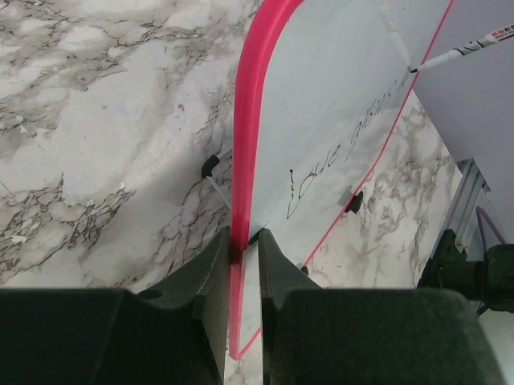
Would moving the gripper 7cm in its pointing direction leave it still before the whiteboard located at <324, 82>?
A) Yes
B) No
B)
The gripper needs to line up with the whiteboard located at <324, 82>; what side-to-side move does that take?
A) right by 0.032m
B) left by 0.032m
A)
